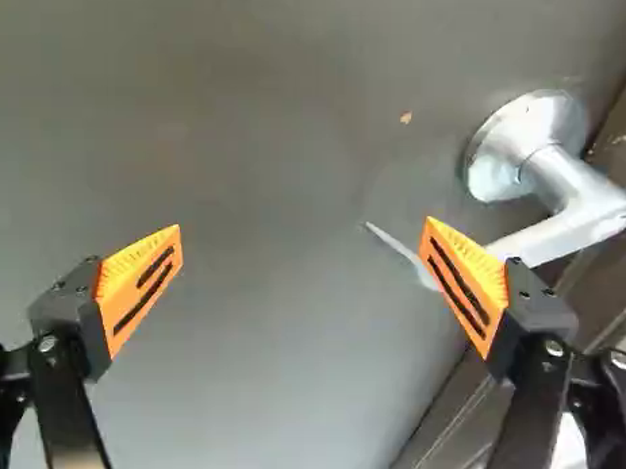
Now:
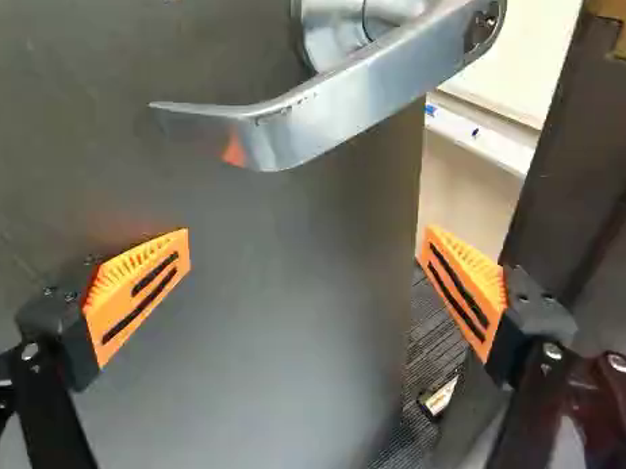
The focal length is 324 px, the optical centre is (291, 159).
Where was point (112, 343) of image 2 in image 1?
moved
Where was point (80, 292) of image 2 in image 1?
moved
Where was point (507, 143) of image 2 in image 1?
hidden
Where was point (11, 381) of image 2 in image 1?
on the gripper
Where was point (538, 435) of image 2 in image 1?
on the gripper
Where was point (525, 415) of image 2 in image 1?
on the gripper
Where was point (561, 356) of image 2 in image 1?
on the gripper
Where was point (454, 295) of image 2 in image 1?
on the gripper
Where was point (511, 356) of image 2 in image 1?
on the gripper
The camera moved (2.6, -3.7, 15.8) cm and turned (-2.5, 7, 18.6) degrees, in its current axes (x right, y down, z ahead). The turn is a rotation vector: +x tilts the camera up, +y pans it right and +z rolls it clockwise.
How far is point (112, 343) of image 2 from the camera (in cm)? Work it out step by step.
Same point in image 1: it moved, so can't triangulate
Estimated depth ≈ 12.6 cm
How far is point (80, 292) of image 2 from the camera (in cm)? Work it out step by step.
Same point in image 1: it moved, so can't triangulate
Estimated depth ≈ 12.3 cm
